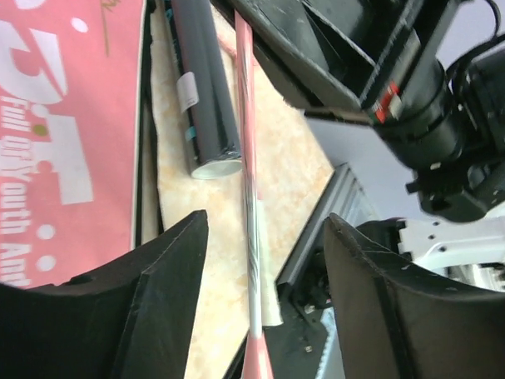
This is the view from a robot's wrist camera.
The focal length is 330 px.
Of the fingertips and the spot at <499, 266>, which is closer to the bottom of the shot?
The spot at <499, 266> is nearer the bottom of the shot than the fingertips.
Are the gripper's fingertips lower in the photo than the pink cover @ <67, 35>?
Yes.
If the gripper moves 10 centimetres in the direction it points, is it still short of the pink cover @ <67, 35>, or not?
yes
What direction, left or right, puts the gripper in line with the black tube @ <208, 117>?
Looks like left.
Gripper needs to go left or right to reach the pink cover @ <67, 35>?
It's left for the pink cover @ <67, 35>.
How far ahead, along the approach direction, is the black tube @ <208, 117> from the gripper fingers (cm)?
Still 21.8 centimetres.
